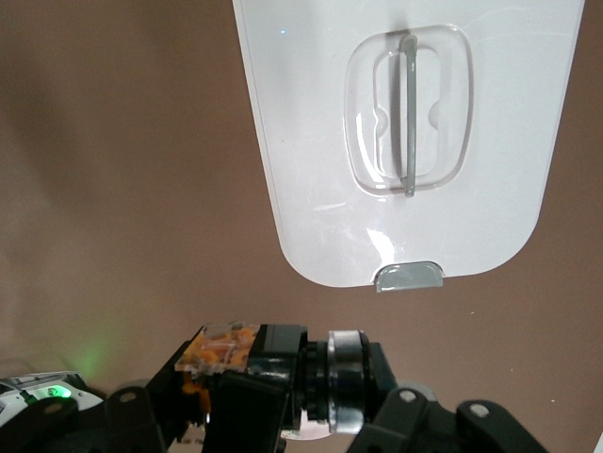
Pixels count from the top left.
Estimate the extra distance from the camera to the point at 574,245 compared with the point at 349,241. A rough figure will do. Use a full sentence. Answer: The point at 574,245 is farther from the camera than the point at 349,241 by 7 in.
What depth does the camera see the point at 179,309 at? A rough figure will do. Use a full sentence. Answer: The distance from the camera to the point at 179,309 is 23 in.
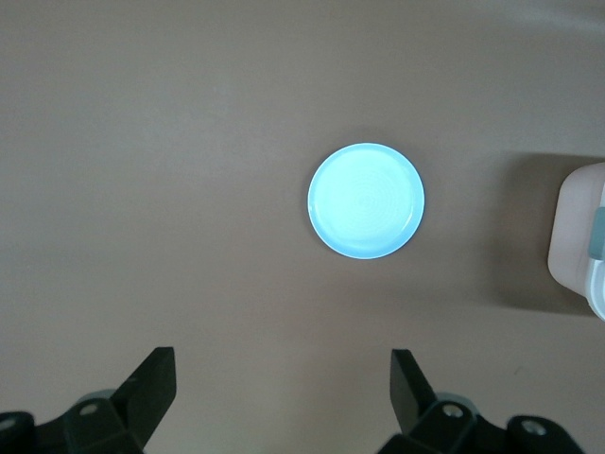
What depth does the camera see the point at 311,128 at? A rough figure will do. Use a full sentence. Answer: The distance from the camera to the point at 311,128 is 24 in.
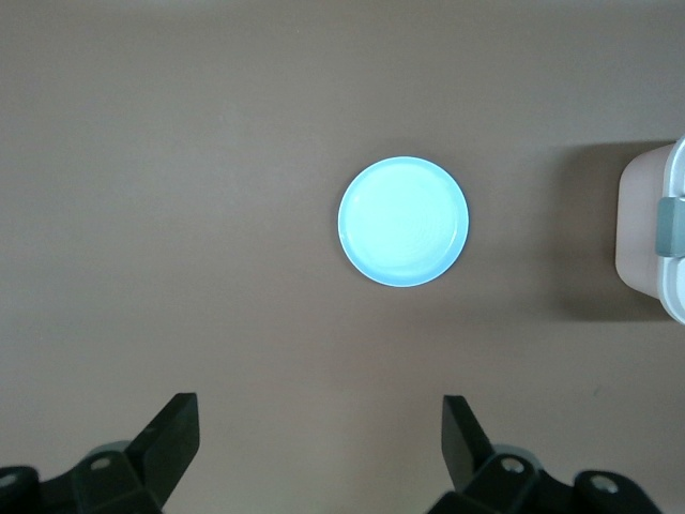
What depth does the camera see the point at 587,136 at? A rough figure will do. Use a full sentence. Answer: The distance from the camera to the point at 587,136 is 23 in.
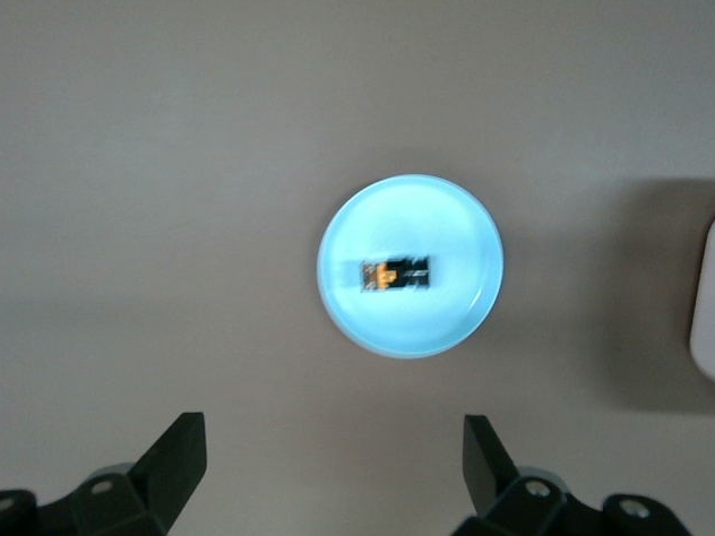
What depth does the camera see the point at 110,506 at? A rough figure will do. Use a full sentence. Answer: The distance from the camera to the point at 110,506 is 4 in.
